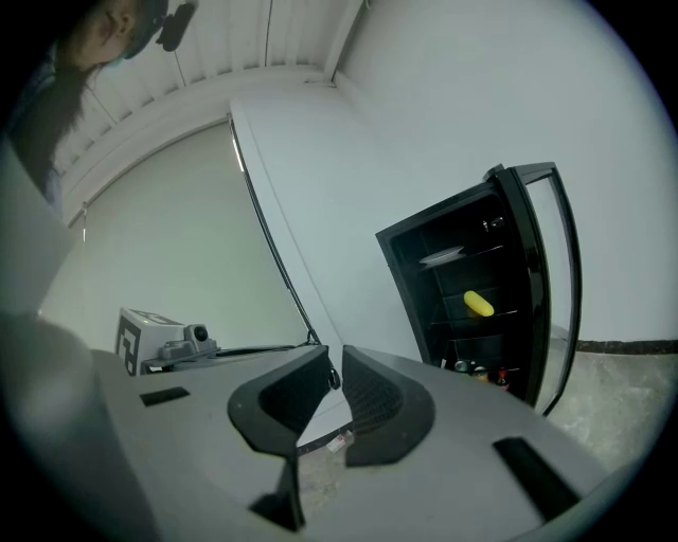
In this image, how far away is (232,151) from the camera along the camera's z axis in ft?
3.12

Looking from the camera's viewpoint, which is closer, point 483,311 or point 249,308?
point 483,311

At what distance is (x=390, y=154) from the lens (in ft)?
3.45

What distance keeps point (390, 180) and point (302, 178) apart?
636 mm

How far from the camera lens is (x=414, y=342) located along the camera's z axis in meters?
0.99

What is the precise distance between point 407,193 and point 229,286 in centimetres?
138.5

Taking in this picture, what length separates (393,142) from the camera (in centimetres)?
98.0

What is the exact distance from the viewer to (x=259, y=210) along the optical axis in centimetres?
96.3

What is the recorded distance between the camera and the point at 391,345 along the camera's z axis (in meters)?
0.93

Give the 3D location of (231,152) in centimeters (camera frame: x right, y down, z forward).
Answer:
(-85.0, -91.1, 94.9)

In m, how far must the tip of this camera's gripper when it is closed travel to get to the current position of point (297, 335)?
0.98

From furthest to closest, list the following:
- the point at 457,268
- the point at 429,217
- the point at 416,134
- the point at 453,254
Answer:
the point at 416,134
the point at 457,268
the point at 453,254
the point at 429,217

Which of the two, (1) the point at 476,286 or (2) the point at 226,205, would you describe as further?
(2) the point at 226,205

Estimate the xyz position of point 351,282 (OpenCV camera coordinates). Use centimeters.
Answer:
(6.3, 7.4, 89.0)

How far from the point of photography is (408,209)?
1.08m

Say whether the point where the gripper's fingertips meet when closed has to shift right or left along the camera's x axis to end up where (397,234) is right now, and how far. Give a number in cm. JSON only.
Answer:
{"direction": "right", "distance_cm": 18.2}

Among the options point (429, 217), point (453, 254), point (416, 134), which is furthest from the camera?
point (416, 134)

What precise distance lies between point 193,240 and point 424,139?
1.64 m

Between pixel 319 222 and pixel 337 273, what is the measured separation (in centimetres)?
30.1

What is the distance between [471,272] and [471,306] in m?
0.18

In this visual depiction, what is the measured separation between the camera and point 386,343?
91.8 centimetres

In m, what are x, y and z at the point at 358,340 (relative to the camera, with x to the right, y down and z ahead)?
(0.106, 0.408, 0.864)

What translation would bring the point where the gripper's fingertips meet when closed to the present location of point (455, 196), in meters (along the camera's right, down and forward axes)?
(0.294, -0.234, 0.223)

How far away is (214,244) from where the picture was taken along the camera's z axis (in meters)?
0.87

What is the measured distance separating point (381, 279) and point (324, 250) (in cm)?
38.9

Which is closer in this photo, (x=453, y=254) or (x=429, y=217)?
(x=429, y=217)

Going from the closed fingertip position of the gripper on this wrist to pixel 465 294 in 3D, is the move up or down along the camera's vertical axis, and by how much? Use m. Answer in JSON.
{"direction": "down", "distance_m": 0.046}
